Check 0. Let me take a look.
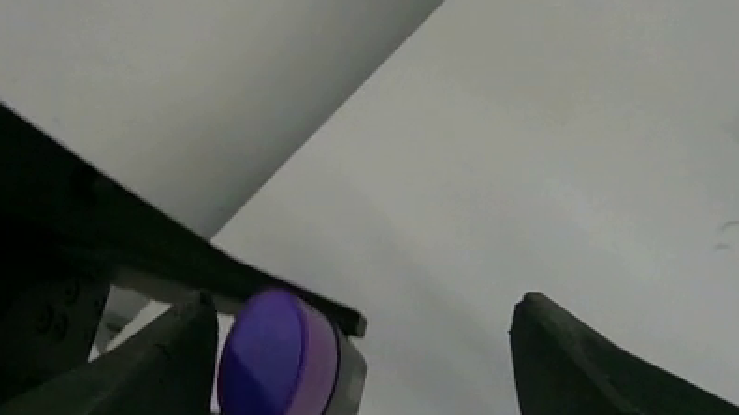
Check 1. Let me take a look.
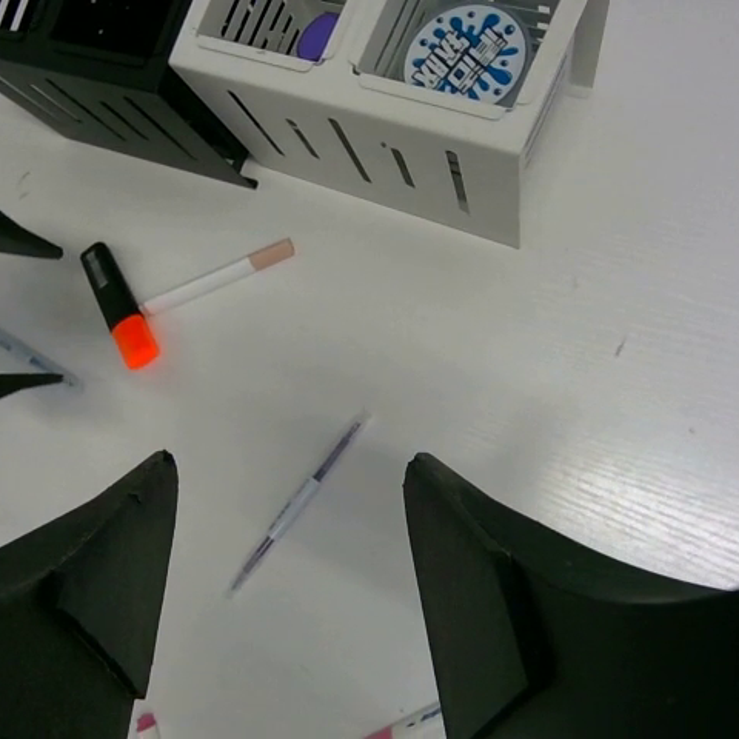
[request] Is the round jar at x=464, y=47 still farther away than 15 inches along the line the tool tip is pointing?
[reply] No.
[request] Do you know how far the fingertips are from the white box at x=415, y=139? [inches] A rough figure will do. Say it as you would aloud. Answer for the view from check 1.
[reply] Seven inches.
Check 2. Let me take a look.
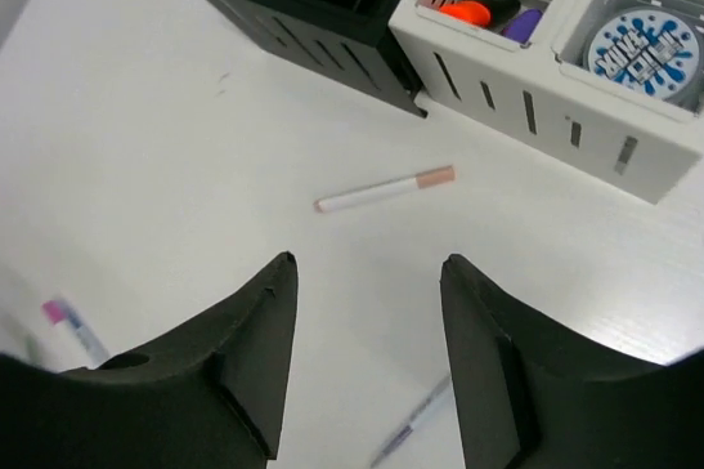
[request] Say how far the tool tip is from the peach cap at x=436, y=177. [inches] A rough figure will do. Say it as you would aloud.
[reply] Ten inches.
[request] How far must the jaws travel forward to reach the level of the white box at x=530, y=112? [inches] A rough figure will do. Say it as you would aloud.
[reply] Six inches.
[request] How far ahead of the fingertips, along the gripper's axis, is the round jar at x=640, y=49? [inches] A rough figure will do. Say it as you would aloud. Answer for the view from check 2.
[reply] Seven inches.
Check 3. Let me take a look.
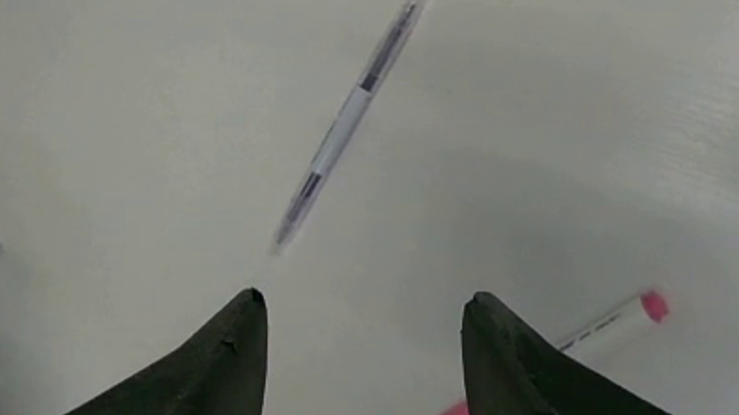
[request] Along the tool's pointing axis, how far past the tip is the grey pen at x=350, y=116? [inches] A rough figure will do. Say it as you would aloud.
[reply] Seven inches.
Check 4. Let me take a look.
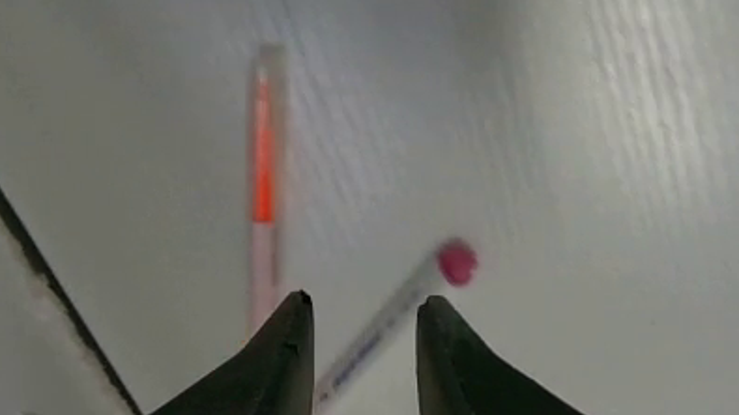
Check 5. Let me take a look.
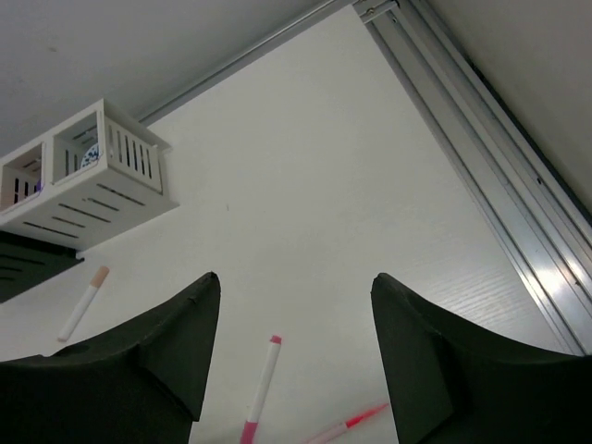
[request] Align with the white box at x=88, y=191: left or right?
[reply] Left.
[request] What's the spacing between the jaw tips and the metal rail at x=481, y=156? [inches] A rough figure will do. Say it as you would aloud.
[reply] Thirteen inches.
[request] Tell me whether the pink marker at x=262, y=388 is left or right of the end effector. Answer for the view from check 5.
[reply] Left.
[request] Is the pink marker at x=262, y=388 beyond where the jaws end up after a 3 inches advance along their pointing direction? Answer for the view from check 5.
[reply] No.
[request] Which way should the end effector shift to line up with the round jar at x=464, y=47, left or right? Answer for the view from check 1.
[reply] Right.
